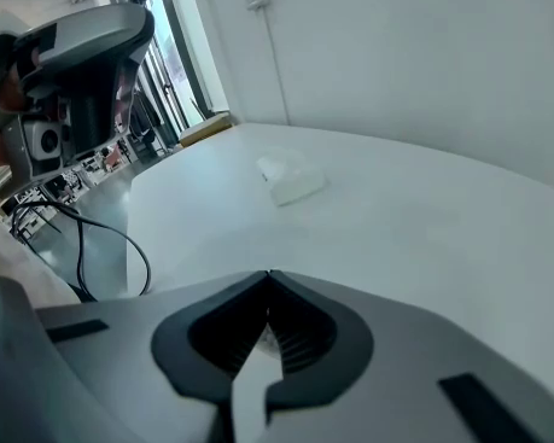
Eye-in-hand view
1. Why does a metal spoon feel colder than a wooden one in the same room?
Metal conducts heat away from your hand faster than wood does.
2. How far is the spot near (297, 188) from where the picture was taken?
Close to 28.2 cm.
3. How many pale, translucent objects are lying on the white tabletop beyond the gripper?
one
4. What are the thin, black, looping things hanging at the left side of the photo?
cables
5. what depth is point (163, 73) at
Estimated at 155.8 cm.
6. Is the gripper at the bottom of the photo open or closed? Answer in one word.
Closed
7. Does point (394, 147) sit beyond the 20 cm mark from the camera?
yes
